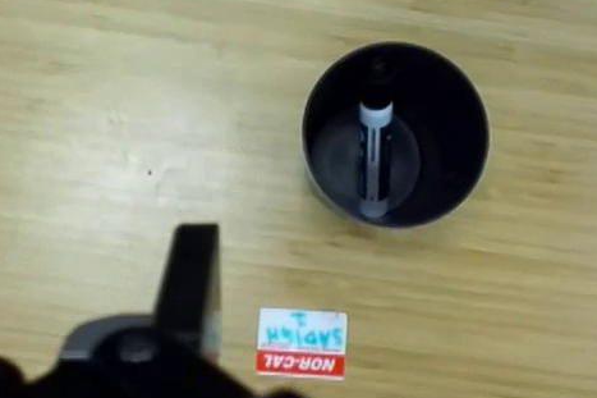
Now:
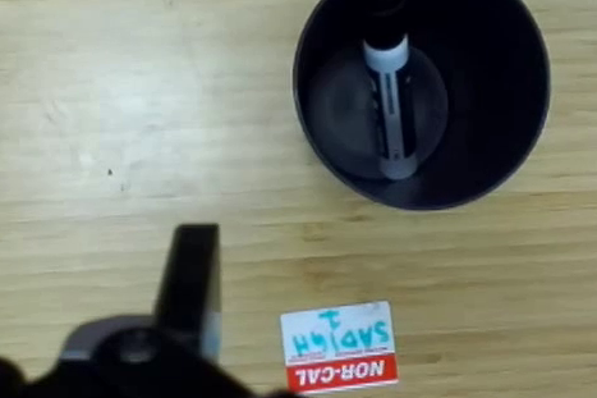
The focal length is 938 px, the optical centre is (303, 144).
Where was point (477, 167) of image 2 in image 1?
[427, 210]
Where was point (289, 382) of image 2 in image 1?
[258, 363]
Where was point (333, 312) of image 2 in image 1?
[301, 314]
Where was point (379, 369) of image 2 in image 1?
[330, 366]
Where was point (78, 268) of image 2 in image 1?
[110, 241]
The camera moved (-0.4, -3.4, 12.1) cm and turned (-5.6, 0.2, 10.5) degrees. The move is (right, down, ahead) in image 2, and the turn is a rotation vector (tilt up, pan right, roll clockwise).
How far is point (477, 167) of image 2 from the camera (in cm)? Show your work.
In image 1: (427, 210)
Lens distortion: small
With the camera's turn undone = (427, 210) rotated by (5.6, -0.2, -10.5) degrees = (425, 95)
Disparity in y = 95 - 167 = -72 px
Pixels from centre = 95 - 144 = -49 px
Depth = (focal length · move down - pixels from centre · move ahead) / disparity = (938 · (-3.4) - (-49) · 12.1) / (-72) = (-3189.2 - (-592.9)) / (-72) = -2596.3 / (-72) = 36.1 cm
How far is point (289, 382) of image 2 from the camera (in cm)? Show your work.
In image 1: (258, 363)
Lens distortion: small
With the camera's turn undone = (258, 363) rotated by (5.6, -0.2, -10.5) degrees = (287, 273)
Disparity in y = 273 - 382 = -109 px
Pixels from centre = 273 - 144 = 129 px
Depth = (focal length · move down - pixels from centre · move ahead) / disparity = (938 · (-3.4) - 129 · 12.1) / (-109) = (-3189.2 - 1560.9) / (-109) = -4750.1 / (-109) = 43.6 cm
